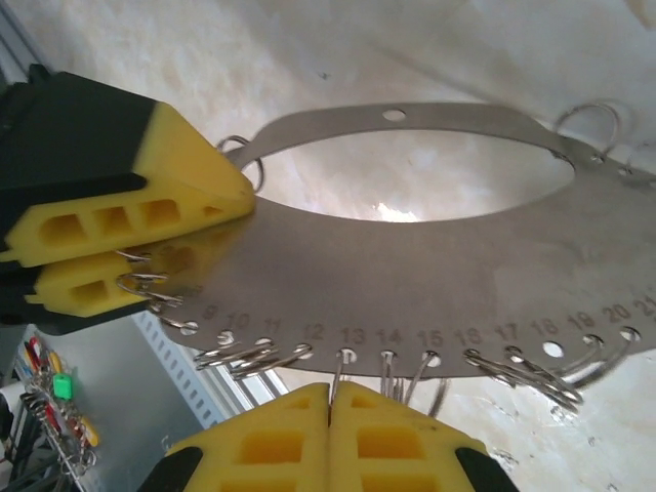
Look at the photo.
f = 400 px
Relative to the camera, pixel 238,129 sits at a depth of 0.253 metres.
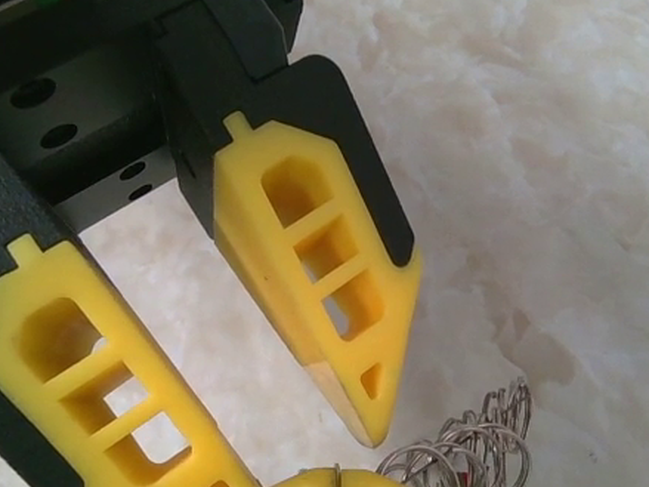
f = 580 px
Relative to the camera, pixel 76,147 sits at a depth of 0.111 metres.
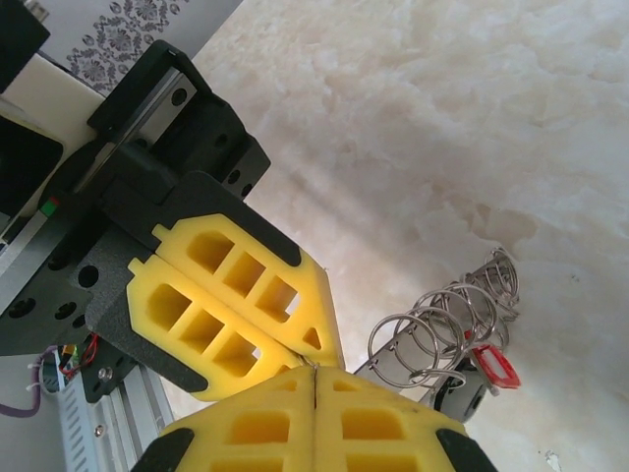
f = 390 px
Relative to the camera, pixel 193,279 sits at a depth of 0.105 metres.
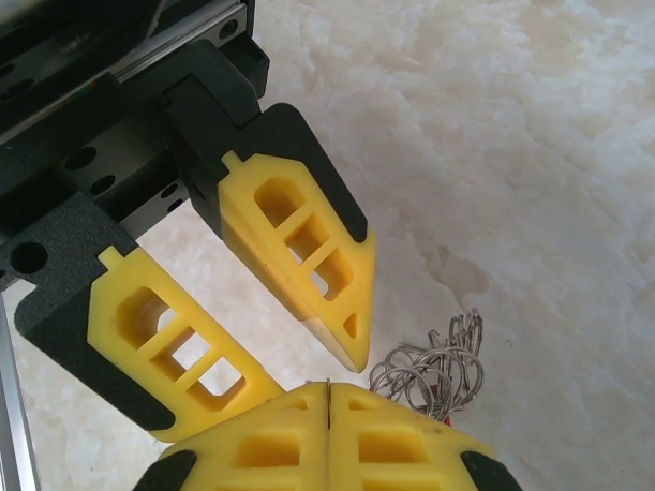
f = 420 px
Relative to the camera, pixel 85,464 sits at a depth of 0.246 metres.
